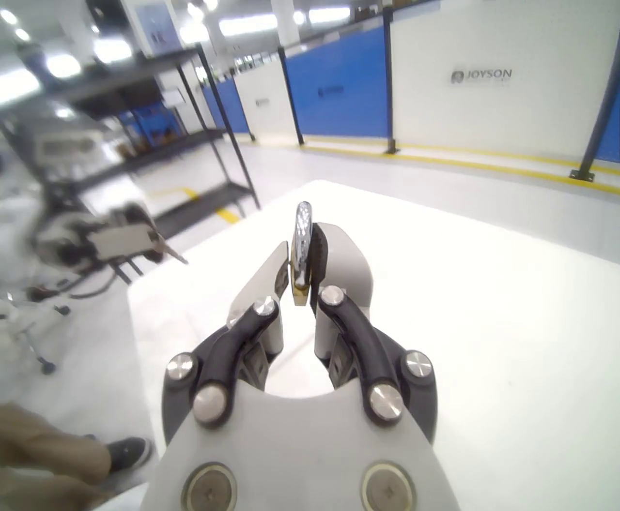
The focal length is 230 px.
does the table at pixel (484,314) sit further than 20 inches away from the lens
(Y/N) N
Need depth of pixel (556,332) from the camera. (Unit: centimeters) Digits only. 25.0
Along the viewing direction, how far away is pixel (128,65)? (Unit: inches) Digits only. 31.6
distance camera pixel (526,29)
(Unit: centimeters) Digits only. 120.7
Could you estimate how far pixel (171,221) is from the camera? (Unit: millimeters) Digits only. 1161
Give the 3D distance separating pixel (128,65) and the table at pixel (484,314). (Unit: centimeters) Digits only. 128.2
